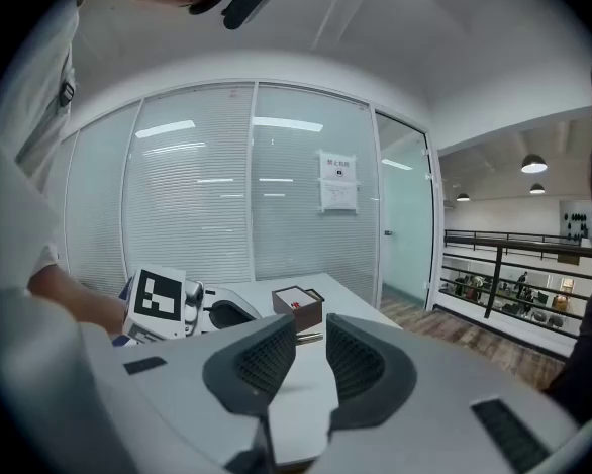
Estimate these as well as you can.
Depth of point (238, 140) from the viewer?
100.8 cm.
Which is closer: point (317, 145), point (376, 299)?
Point (317, 145).
depth from camera for point (401, 191)
137.3 cm.
dist point (238, 140) to point (212, 179)?
34.2 cm.
what depth is point (222, 309) at
21.4 cm.
Which one is more distant from the lens: point (212, 179) or point (413, 304)?
Point (413, 304).
